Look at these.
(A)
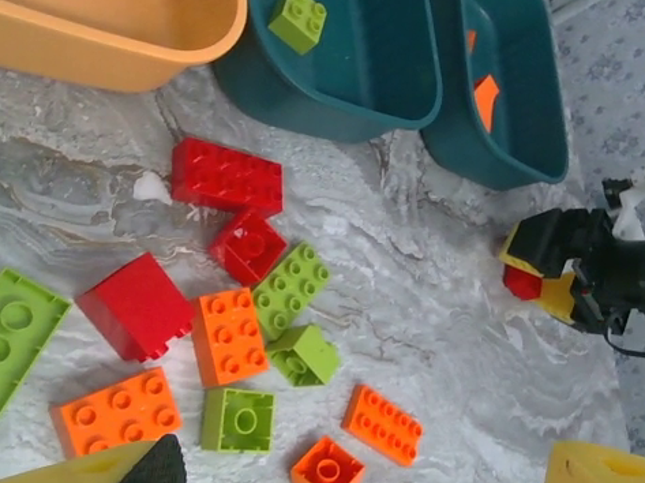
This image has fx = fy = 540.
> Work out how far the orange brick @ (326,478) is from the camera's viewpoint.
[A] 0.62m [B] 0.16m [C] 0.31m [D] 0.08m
C
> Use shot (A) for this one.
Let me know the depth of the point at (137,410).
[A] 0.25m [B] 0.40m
A
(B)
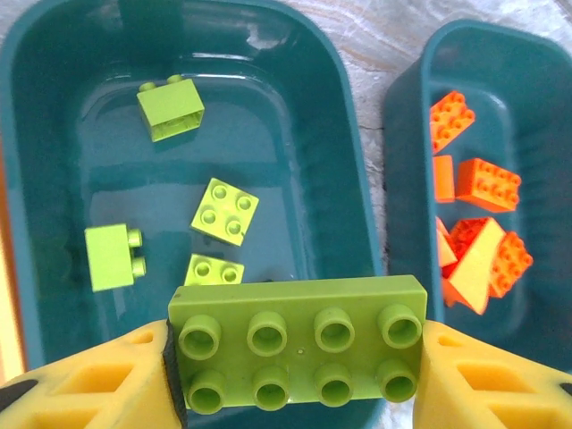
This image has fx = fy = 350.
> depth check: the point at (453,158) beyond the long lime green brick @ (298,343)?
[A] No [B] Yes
B
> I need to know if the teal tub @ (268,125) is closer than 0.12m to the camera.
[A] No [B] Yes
A
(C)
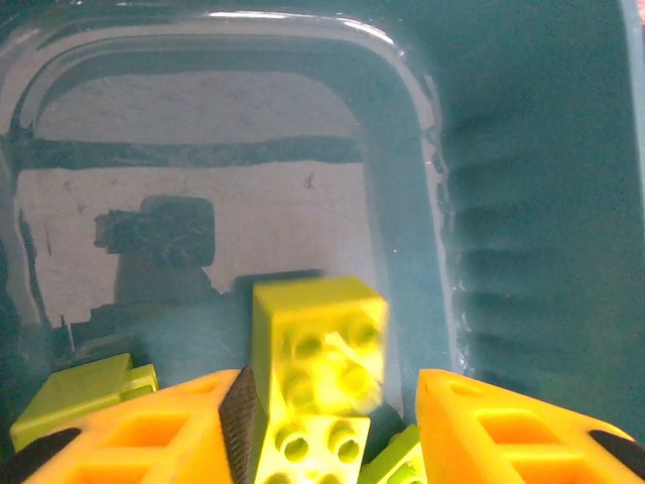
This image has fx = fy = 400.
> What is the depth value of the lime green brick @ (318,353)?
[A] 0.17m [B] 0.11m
B
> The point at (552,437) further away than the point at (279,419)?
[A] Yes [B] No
B
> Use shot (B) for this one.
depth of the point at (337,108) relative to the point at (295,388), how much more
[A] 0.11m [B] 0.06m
A
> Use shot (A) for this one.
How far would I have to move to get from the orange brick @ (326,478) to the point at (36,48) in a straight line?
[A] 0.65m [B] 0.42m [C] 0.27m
C
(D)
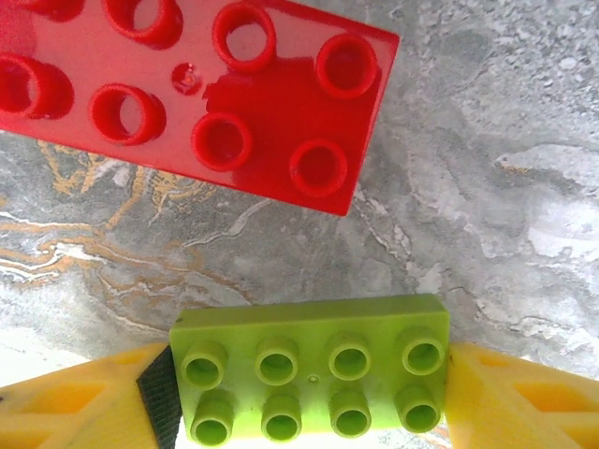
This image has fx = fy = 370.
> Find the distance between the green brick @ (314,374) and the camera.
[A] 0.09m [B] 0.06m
A
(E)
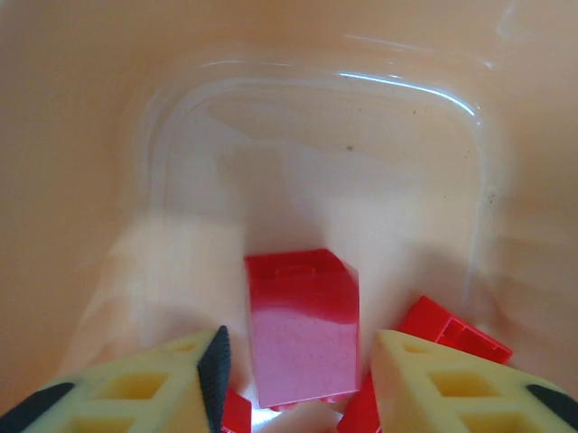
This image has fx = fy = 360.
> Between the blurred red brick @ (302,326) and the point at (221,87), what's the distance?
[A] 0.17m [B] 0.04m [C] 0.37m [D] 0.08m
D
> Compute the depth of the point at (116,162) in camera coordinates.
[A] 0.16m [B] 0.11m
B
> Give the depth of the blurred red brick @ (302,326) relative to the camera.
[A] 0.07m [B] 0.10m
B
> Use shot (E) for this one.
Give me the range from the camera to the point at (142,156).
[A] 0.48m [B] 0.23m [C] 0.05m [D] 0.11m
D
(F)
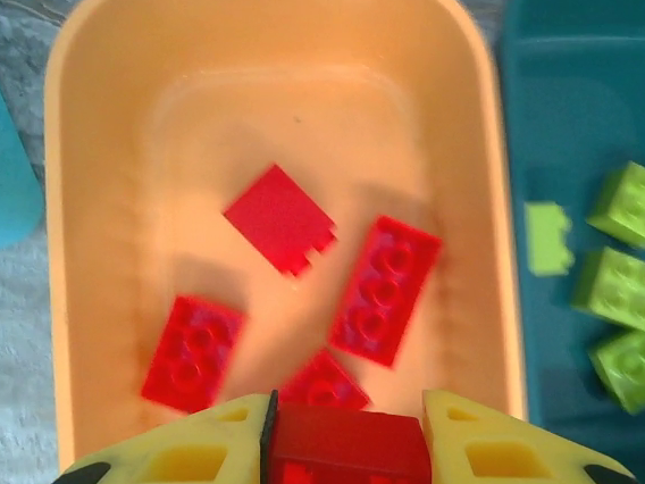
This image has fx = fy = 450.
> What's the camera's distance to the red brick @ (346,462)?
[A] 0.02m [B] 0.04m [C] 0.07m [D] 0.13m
C
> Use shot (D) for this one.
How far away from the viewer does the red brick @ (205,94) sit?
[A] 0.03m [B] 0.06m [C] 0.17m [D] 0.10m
B
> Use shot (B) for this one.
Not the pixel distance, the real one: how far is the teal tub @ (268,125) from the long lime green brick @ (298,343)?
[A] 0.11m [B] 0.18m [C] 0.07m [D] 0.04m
B
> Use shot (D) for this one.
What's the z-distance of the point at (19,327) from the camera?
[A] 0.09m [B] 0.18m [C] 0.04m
A
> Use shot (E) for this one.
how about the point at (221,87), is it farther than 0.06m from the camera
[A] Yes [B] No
A
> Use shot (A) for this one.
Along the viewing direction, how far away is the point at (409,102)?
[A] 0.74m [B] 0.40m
B
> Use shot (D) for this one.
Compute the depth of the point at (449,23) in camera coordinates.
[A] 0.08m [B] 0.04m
A
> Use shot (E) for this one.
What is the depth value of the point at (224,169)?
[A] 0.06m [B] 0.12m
B
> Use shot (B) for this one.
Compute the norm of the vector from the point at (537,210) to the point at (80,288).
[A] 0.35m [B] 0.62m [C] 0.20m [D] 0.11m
A
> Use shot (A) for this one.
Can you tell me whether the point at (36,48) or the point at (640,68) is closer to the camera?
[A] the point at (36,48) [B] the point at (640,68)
A
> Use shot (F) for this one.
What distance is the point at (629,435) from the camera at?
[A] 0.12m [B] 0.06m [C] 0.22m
C
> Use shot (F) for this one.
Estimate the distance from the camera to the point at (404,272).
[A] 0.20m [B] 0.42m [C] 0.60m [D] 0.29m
A
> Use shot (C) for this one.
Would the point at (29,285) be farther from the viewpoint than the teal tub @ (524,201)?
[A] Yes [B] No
B
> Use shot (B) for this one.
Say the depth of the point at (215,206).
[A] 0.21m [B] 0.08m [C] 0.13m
A
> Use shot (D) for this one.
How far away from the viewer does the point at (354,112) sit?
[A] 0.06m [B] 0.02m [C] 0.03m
A
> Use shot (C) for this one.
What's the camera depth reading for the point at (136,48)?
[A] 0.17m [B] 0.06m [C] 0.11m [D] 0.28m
C
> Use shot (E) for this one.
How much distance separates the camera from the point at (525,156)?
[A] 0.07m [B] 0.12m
B
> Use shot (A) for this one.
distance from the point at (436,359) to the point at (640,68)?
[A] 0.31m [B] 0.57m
B
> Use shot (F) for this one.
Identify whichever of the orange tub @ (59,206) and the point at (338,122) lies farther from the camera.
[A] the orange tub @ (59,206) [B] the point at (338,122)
B
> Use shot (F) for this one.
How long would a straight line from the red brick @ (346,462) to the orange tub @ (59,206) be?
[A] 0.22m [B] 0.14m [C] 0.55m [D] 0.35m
B
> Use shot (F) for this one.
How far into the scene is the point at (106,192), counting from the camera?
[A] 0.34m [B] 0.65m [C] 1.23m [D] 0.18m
D
